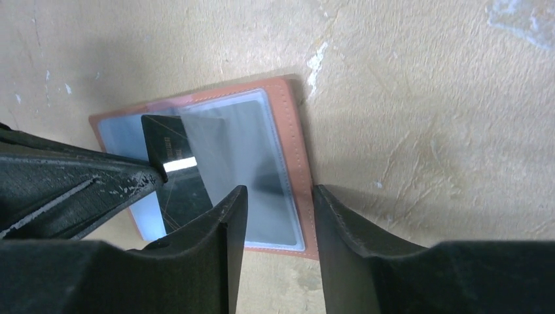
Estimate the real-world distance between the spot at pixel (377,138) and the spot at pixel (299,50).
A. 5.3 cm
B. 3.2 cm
A
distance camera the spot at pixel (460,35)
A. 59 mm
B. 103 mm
B
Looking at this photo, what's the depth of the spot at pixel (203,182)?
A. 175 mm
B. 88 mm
A
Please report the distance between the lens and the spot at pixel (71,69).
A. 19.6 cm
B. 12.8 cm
A
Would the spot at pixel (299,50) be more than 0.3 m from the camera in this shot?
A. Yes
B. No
B
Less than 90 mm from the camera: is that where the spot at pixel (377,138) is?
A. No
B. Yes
A
